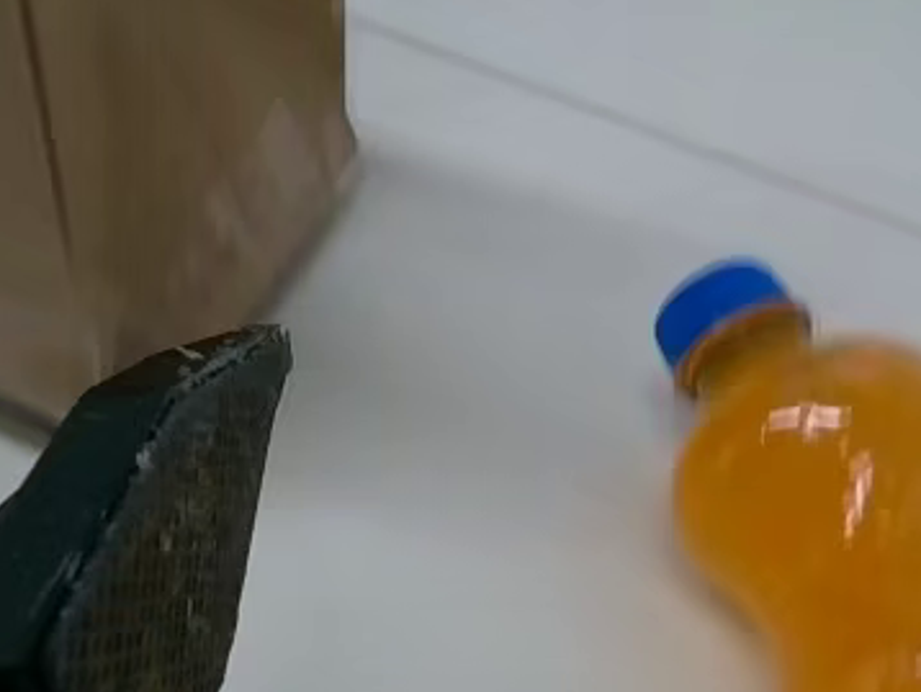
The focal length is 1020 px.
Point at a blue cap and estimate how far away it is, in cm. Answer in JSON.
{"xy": [737, 286], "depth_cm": 20.9}
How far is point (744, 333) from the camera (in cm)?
20.4
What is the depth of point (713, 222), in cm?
27.7
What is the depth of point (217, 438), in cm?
8.3
